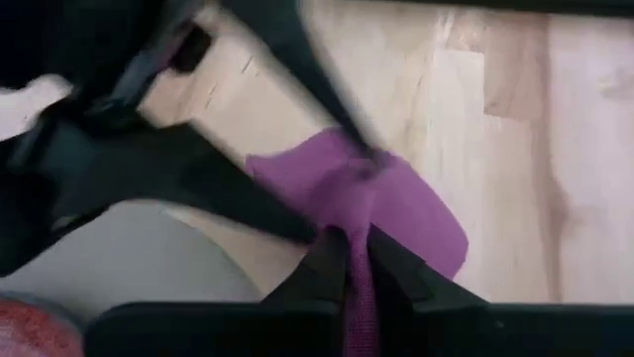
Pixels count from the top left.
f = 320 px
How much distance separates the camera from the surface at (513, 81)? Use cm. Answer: approximately 26.8 centimetres
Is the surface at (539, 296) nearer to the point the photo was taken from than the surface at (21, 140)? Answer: no
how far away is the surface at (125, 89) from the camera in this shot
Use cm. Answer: approximately 10.6 centimetres
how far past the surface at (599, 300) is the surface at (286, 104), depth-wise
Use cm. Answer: approximately 8.1 centimetres
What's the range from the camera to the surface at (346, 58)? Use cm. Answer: approximately 29.3 centimetres
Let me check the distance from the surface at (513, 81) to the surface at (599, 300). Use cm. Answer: approximately 17.4 centimetres
